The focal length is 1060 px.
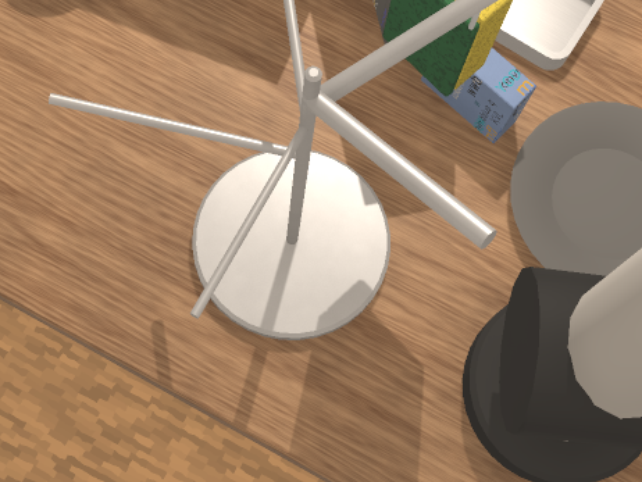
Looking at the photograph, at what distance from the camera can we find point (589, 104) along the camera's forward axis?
85.4 cm

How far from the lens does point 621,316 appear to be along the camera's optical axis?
53.7cm

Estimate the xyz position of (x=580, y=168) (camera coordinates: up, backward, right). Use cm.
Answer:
(5.8, -85.0, 20.7)

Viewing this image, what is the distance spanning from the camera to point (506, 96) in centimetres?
79.0

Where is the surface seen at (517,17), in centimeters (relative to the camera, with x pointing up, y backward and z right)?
(18.8, -88.7, 16.5)

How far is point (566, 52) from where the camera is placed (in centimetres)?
86.1

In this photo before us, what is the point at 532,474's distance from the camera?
0.752m

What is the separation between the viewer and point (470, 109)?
2.757ft

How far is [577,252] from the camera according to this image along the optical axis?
0.828 meters

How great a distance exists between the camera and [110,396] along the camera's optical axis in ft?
5.354

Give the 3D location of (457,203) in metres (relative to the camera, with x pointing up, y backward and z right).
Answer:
(0.018, -0.516, 0.066)

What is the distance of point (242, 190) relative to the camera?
817 millimetres
